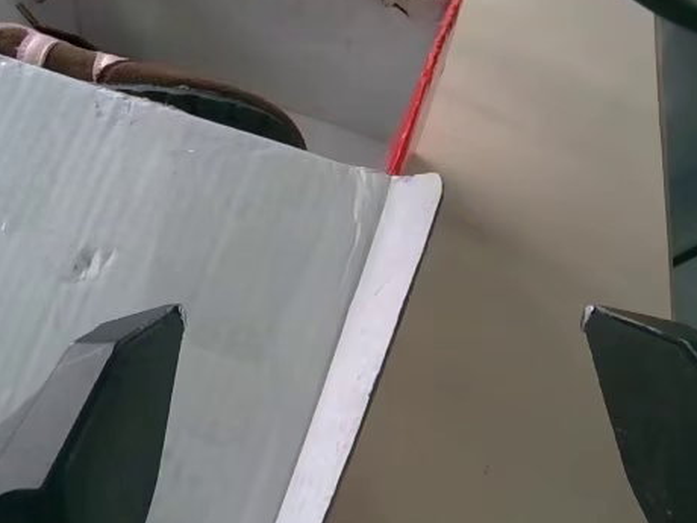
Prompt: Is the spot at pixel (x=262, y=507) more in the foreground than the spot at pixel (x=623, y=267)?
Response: Yes.

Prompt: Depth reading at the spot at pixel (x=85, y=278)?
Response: Approximately 5.2 inches.

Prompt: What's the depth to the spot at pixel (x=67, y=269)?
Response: Approximately 5.2 inches.

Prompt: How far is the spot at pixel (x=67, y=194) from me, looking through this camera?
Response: Approximately 5.5 inches.

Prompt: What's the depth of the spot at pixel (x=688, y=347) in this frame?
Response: Approximately 3.1 inches.

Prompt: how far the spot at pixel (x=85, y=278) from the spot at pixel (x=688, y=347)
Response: Approximately 4.5 inches.

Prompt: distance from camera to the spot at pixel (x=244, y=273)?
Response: Approximately 5.5 inches.

